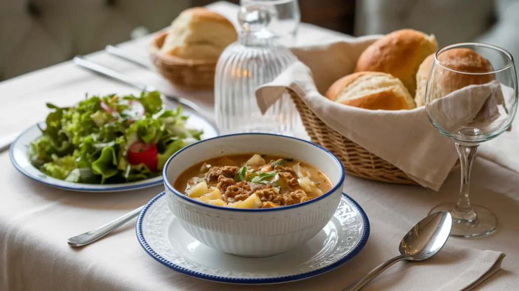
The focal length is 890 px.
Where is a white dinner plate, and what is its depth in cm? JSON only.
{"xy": [252, 269], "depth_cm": 78.4}
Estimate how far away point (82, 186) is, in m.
0.910
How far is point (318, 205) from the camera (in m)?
0.767
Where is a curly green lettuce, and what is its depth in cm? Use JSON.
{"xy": [108, 138], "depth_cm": 97.4}
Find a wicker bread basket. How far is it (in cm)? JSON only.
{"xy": [349, 149], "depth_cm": 93.8}
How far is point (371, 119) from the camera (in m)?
0.903
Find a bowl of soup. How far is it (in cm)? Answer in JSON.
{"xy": [253, 192], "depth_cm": 79.8}
